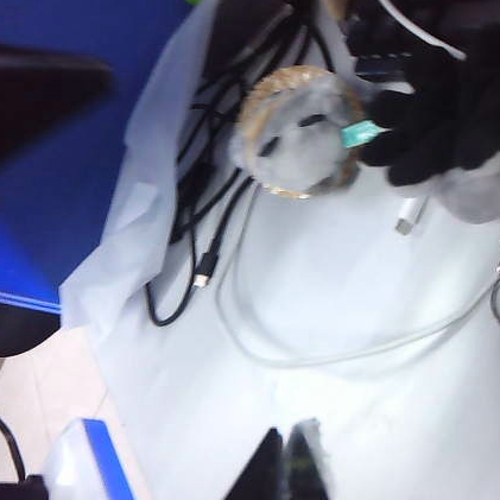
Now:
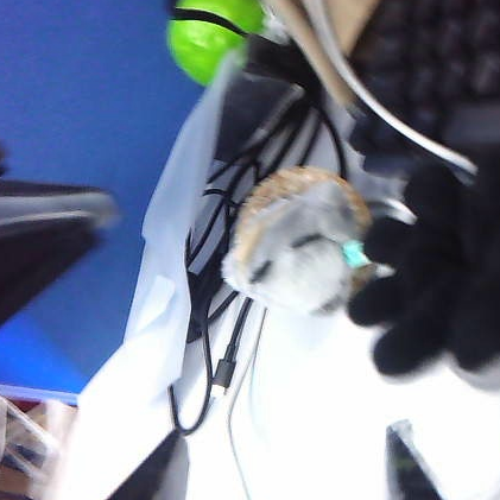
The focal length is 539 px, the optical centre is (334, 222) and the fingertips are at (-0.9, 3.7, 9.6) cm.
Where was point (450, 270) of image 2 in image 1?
[448, 121]
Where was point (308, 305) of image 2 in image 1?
[307, 181]
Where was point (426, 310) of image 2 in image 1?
[432, 143]
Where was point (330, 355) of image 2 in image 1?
[317, 235]
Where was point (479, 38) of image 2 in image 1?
out of view
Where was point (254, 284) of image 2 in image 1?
[261, 158]
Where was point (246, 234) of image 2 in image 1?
[254, 116]
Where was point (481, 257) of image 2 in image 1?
[476, 105]
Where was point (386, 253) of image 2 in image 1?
[392, 117]
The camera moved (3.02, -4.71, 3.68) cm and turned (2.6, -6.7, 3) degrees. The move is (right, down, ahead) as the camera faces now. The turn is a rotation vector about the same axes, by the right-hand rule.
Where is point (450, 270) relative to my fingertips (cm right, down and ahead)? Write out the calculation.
Same point in image 1: (448, 121)
Lens distortion: small
Corrected for the turn = (448, 121) rotated by (-2.6, 6.7, -3) degrees = (510, 136)
Disparity in y = 136 - 270 = -134 px
Pixels from centre = 136 - 222 = -86 px
Depth = (focal length * move down - pixels from centre * move ahead) / disparity = (539 * (-4.71) - (-86) * 3.68) / (-134) = (-2538.69 - (-316.48)) / (-134) = -2222.21 / (-134) = 16.6 cm
Right of the camera = (x - centre x) * depth / focal length = (450 - 334) * 16.6 / 539 = 3.6 cm
Down from the camera = (y - centre y) * depth / focal length = (270 - 222) * 16.6 / 539 = 1.5 cm
Offset = (right, down, depth) - fingertips = (3.6, 1.5, 16.6) - (-0.9, 3.7, 9.6) = (4.5, -2.2, 7.0) cm
Would closing now pinch that exact spot? no
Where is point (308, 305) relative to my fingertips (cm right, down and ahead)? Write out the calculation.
Same point in image 1: (307, 181)
Lens distortion: small
Corrected for the turn = (307, 181) rotated by (-2.6, 6.7, -3) degrees = (369, 205)
Disparity in y = 205 - 305 = -100 px
Pixels from centre = 205 - 222 = -17 px
Depth = (focal length * move down - pixels from centre * move ahead) / disparity = (539 * (-4.71) - (-17) * 3.68) / (-100) = (-2538.69 - (-62.56)) / (-100) = -2476.13 / (-100) = 24.8 cm
Right of the camera = (x - centre x) * depth / focal length = (308 - 334) * 24.8 / 539 = -1.2 cm
Down from the camera = (y - centre y) * depth / focal length = (305 - 222) * 24.8 / 539 = 3.8 cm
Offset = (right, down, depth) - fingertips = (-1.2, 3.8, 24.8) - (-0.9, 3.7, 9.6) = (-0.3, 0.1, 15.2) cm
Would closing now pinch that exact spot? no
